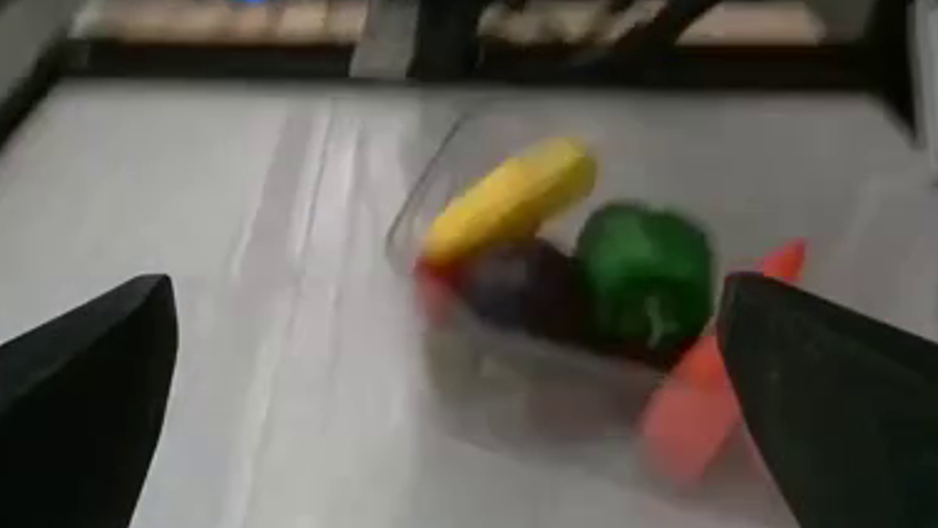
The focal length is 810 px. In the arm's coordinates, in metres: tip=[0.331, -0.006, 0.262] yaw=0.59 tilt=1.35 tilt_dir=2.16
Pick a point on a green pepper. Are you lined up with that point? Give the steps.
Green pepper: pixel (643, 272)
Spot straight below the gripper: below the image
Error right in the image ~ 0.123 m
Error up in the image ~ 0.234 m
Image right, in the arm's axes = (cos(yaw), sin(yaw)) = (cos(0.59), sin(0.59)) = (0.831, 0.556)
Image up, in the arm's axes = (-sin(yaw), cos(yaw)) = (-0.556, 0.831)
Move = error right * image right + error up * image up = 0.123 * (0.831, 0.556) + 0.234 * (-0.556, 0.831) = (-0.028, 0.263) m
Target = tip + move = (0.331, -0.006) + (-0.028, 0.263) = (0.303, 0.257) m
Length of the move = sqrt((-0.028)**2 + 0.263**2) = 0.264 m
Lined up (within 0.02 m)? 0.264 >= 0.02, so no
